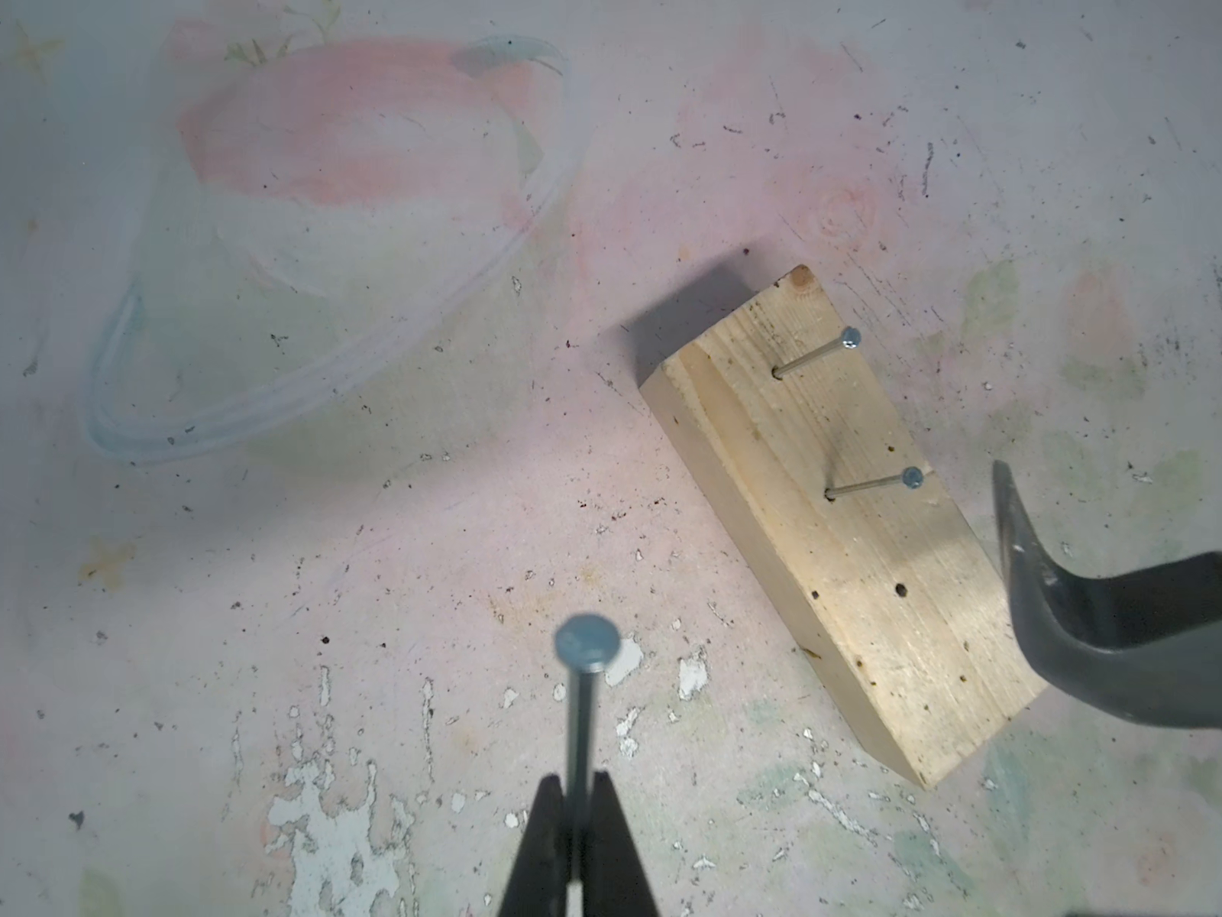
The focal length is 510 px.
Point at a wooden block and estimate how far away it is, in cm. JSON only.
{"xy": [877, 578], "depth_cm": 21.5}
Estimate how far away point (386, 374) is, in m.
0.238
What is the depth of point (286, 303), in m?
0.235
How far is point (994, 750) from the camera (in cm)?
25.9
